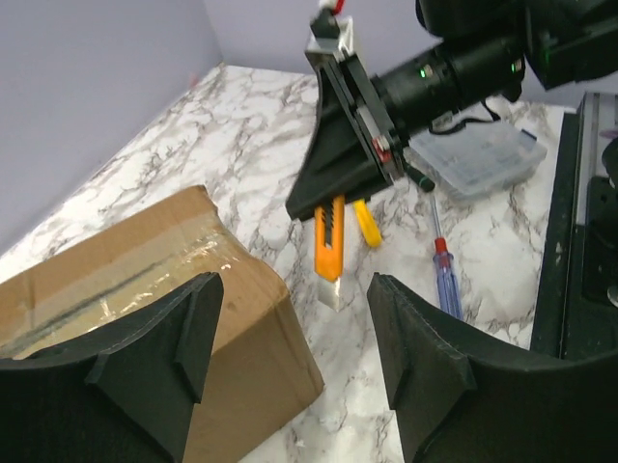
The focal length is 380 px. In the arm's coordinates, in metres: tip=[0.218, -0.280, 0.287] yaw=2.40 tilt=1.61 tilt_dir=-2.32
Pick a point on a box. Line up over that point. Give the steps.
Box: at (265, 378)
Spot straight below the gripper: (348, 449)
Offset right in the picture ≈ -0.049 m
Offset up in the picture ≈ 0.020 m
Picture right, in the arm's axes = (cos(yaw), sin(yaw)) = (cos(2.40), sin(2.40)) = (-0.737, 0.675)
Picture up, in the arm's axes = (-sin(yaw), cos(yaw)) = (-0.675, -0.737)
Move = offset right · picture right + offset up · picture up = -0.049 · (-0.737, 0.675) + 0.020 · (-0.675, -0.737) = (0.023, -0.048) m
Goal = tip + move = (0.218, -0.280) + (0.023, -0.048) = (0.241, -0.328) m
Distance to move = √(0.023² + (-0.048)²) = 0.053 m
Lined up before the move (within 0.02 m)? 0.053 ≥ 0.02, so no
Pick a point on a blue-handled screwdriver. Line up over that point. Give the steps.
Blue-handled screwdriver: at (442, 258)
Spot straight below the gripper: (348, 449)
Offset right in the picture ≈ 0.124 m
Offset up in the picture ≈ 0.191 m
Picture right, in the arm's axes = (cos(yaw), sin(yaw)) = (cos(2.40), sin(2.40)) = (-0.737, 0.675)
Picture up, in the arm's axes = (-sin(yaw), cos(yaw)) = (-0.675, -0.737)
Move = offset right · picture right + offset up · picture up = 0.124 · (-0.737, 0.675) + 0.191 · (-0.675, -0.737) = (-0.220, -0.057) m
Goal = tip + move = (0.218, -0.280) + (-0.220, -0.057) = (-0.002, -0.337) m
Distance to move = √((-0.220)² + (-0.057)²) = 0.227 m
Lined up before the move (within 0.02 m)? 0.227 ≥ 0.02, so no
